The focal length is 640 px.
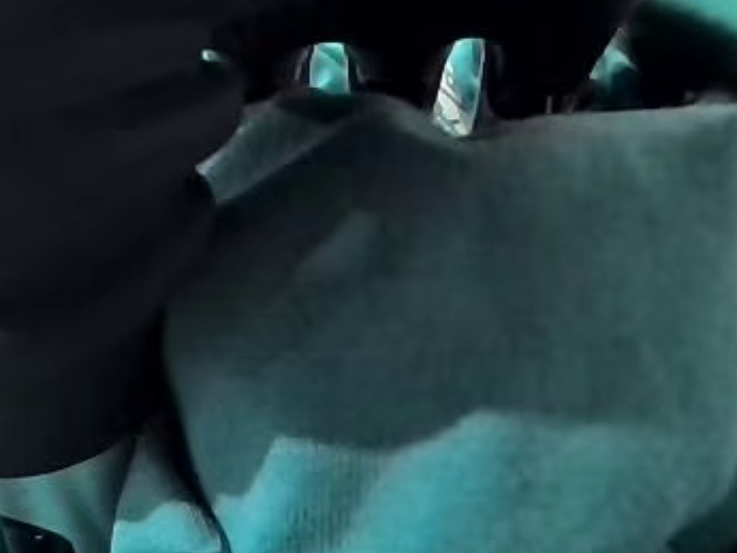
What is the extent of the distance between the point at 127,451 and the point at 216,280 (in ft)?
0.079

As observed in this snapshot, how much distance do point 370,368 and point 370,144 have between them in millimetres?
24

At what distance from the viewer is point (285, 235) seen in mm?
70

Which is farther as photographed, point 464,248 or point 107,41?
point 464,248

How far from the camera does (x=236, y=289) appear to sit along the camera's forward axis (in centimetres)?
6.9

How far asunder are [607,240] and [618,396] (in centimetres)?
1.5

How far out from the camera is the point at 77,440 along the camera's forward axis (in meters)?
0.069

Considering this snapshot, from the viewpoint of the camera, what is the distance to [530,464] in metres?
0.063

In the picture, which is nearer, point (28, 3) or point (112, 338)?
point (28, 3)

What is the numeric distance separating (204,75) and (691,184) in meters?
0.048

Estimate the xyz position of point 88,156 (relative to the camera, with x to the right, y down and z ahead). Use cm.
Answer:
(-2.3, -1.0, 5.3)

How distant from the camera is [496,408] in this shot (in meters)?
0.064

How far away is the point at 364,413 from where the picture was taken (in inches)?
2.55

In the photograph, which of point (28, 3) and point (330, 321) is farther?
point (330, 321)

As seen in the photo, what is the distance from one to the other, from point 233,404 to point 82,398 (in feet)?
0.054

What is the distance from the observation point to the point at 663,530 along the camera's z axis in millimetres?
63

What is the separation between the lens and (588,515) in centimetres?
6.2

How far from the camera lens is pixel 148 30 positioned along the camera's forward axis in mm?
49

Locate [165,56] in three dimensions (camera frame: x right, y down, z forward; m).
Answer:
(-0.016, -0.017, 0.052)

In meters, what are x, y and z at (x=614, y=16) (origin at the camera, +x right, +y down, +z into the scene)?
(0.026, -0.027, 0.078)
